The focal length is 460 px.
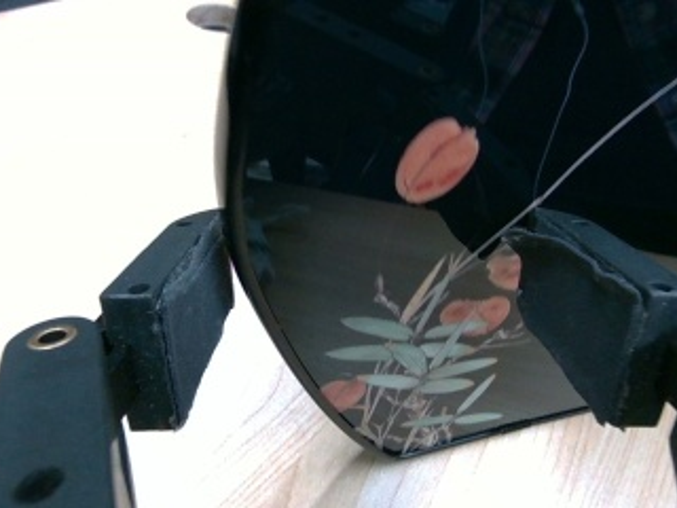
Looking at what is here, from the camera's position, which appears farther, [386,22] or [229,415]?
[229,415]

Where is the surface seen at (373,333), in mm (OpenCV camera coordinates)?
(8, 18, 106)

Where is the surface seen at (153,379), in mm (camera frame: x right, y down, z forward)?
(-30, 20, 74)

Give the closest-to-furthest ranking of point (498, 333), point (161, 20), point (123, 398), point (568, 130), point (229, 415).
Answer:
point (123, 398) → point (568, 130) → point (498, 333) → point (229, 415) → point (161, 20)

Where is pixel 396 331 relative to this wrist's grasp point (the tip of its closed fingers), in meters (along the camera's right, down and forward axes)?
(0.007, 0.023, 0.001)

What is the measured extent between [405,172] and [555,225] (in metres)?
0.035

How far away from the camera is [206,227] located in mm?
92

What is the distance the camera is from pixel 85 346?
6.7cm

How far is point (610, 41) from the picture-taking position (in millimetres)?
82

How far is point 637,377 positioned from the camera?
0.073 metres

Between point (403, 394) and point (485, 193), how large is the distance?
66 mm

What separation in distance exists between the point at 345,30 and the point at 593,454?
176 mm

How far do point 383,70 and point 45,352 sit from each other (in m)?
0.067

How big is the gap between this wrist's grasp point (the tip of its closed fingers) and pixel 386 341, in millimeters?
26

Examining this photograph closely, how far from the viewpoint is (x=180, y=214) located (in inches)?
8.57

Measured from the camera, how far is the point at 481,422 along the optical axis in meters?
0.160

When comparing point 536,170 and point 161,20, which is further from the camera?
point 161,20

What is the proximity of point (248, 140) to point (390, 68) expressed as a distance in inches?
1.01

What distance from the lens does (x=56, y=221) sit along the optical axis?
0.671 feet

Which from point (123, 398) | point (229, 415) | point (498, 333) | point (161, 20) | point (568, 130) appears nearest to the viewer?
point (123, 398)

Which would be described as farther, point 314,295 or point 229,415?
point 229,415

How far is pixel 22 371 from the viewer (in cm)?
6.3

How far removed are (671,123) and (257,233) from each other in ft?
0.293

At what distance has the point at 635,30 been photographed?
82mm

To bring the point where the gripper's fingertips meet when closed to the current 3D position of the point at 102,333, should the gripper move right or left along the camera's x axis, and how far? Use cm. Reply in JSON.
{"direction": "left", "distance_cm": 4.4}

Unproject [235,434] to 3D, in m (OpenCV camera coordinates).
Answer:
(-0.035, 0.061, 0.156)

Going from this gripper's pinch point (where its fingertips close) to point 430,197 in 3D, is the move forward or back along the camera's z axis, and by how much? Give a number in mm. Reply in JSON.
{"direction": "back", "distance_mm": 18}
